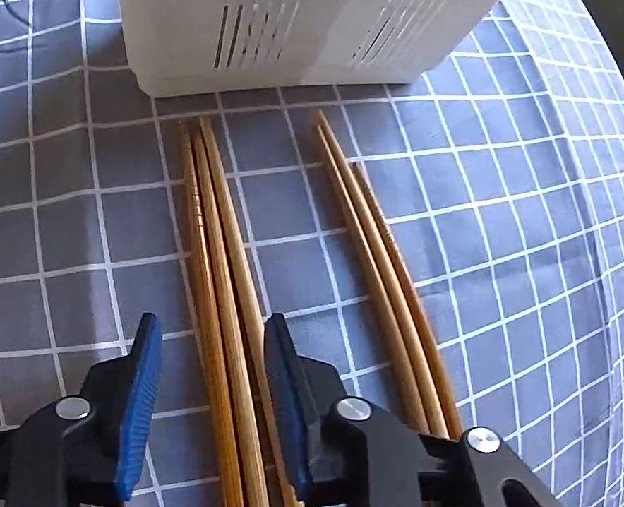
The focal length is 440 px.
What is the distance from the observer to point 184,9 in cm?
10.8

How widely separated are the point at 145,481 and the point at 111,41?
178 mm

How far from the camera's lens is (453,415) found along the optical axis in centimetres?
16.5

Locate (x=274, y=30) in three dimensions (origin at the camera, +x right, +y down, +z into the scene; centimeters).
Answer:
(-1.0, -7.3, 12.9)

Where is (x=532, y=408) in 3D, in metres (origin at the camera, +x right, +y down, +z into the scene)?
(0.112, 0.076, 0.185)

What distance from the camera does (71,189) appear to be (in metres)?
0.140

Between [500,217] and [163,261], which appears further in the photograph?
[500,217]

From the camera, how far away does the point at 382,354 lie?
0.165 metres

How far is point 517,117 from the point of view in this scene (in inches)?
8.53

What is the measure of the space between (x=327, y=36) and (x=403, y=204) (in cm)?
7.5

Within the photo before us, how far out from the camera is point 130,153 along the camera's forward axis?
150 mm

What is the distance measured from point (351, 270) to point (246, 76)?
8.5 cm

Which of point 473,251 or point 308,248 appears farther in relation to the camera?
point 473,251

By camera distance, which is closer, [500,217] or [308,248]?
[308,248]

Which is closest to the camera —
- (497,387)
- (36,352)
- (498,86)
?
(36,352)

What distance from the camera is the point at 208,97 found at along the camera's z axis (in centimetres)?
16.3

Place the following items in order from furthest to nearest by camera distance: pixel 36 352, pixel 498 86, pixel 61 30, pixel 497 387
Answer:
pixel 498 86
pixel 497 387
pixel 61 30
pixel 36 352

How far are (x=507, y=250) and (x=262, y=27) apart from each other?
14.7 centimetres

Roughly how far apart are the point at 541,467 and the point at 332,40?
8.70 inches

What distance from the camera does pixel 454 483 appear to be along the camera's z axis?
0.236 feet

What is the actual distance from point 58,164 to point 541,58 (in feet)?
0.943

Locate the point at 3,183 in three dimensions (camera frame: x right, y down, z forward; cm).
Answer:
(-11.5, -2.5, 13.2)

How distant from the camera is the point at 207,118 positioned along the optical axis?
0.523 feet
